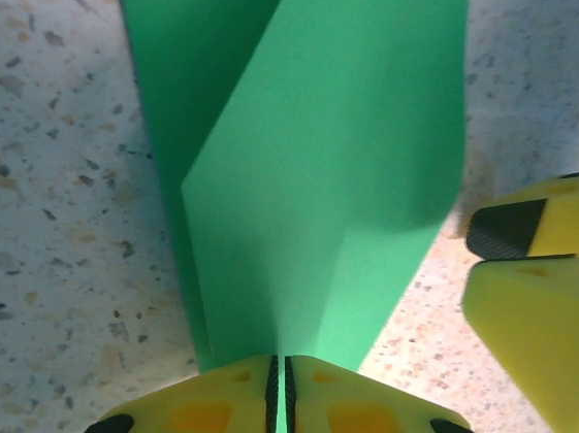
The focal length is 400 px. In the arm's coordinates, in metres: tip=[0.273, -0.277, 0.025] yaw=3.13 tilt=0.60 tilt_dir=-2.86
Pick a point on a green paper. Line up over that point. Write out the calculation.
Green paper: at (302, 100)
Spot straight below the gripper: (253, 345)
Error right in the image ≈ 0.015 m
Error up in the image ≈ 0.061 m
Image right, in the arm's axes = (cos(yaw), sin(yaw)) = (cos(3.13), sin(3.13)) = (-1.000, 0.012)
Image up, in the arm's axes = (-sin(yaw), cos(yaw)) = (-0.012, -1.000)
Move = error right × image right + error up × image up = 0.015 × (-1.000, 0.012) + 0.061 × (-0.012, -1.000) = (-0.016, -0.061) m
Target = tip + move = (0.273, -0.277) + (-0.016, -0.061) = (0.257, -0.338) m
Distance to move = √((-0.016)² + (-0.061)²) = 0.063 m
Lined up before moving (within 0.02 m)? 0.063 ≥ 0.02, so no
